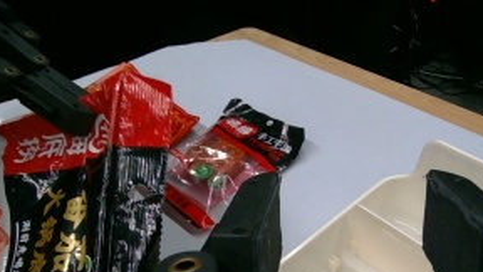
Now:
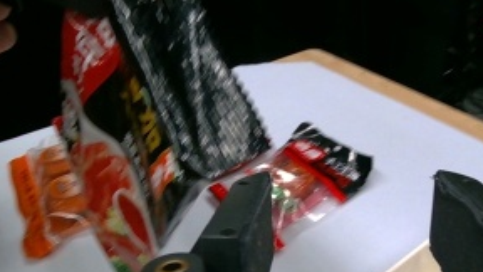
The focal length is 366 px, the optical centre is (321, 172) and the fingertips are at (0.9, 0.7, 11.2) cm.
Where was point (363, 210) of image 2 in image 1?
[296, 182]
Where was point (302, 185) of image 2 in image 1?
[232, 161]
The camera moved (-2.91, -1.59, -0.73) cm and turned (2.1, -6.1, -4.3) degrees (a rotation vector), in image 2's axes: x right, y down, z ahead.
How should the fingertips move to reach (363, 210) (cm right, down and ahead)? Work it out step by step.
In image 1: (296, 182)
Lens distortion: small
With the camera's turn undone = (296, 182) rotated by (-2.1, 6.1, 4.3) degrees = (334, 195)
Disparity in x = 334 - 363 = -29 px
Pixels from centre = 334 - 321 = 13 px
Depth = (focal length * move right - pixels from centre * move ahead) / disparity = (366 * (-2.91) - 13 * (-0.73)) / (-29) = (-1065.06 - (-9.49)) / (-29) = -1055.57 / (-29) = 36.4 cm
Right of the camera = (x - centre x) * depth / focal length = (363 - 321) * 36.4 / 366 = 4.2 cm
Down from the camera = (y - centre y) * depth / focal length = (210 - 172) * 36.4 / 366 = 3.8 cm
Offset = (right, down, depth) - fingertips = (4.2, 3.8, 36.4) - (0.9, 0.7, 11.2) = (3.3, 3.1, 25.2) cm
Would the fingertips close on that exact spot? no
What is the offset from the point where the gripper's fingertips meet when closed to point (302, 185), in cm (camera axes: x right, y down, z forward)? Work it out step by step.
In image 1: (232, 161)
Lens distortion: small
With the camera's turn undone = (232, 161) rotated by (-2.1, 6.1, 4.3) degrees = (273, 169)
Disparity in x = 273 - 302 = -29 px
Pixels from centre = 273 - 321 = -48 px
Depth = (focal length * move right - pixels from centre * move ahead) / disparity = (366 * (-2.91) - (-48) * (-0.73)) / (-29) = (-1065.06 - 35.04) / (-29) = -1100.1 / (-29) = 37.9 cm
Right of the camera = (x - centre x) * depth / focal length = (302 - 321) * 37.9 / 366 = -2.0 cm
Down from the camera = (y - centre y) * depth / focal length = (185 - 172) * 37.9 / 366 = 1.3 cm
Offset = (right, down, depth) - fingertips = (-2.0, 1.3, 37.9) - (0.9, 0.7, 11.2) = (-2.9, 0.6, 26.7) cm
Would the fingertips close on that exact spot? no
